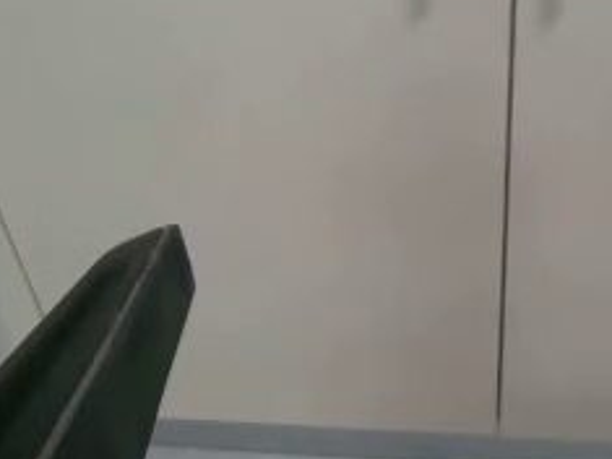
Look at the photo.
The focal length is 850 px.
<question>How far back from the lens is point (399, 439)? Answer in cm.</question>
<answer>86.0 cm</answer>
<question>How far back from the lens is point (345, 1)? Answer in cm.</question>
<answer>54.6 cm</answer>
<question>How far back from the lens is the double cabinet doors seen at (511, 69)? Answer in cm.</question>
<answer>54.9 cm</answer>
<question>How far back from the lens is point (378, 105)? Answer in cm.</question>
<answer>58.4 cm</answer>
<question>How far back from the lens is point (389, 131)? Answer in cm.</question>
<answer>59.5 cm</answer>
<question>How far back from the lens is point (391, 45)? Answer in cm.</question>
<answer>55.7 cm</answer>
